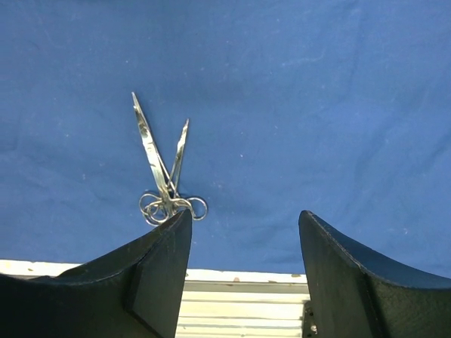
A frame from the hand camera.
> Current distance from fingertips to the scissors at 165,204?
About 9 inches.
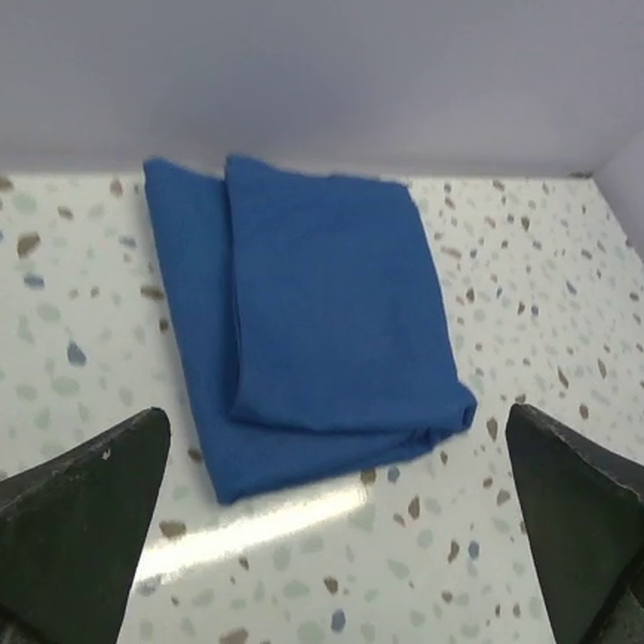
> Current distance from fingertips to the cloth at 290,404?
About 13 inches.
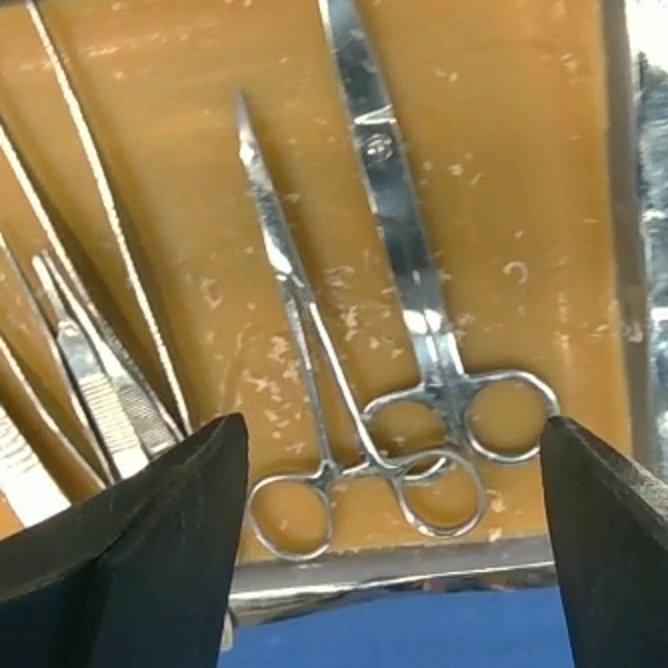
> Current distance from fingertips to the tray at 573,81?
About 4 inches.
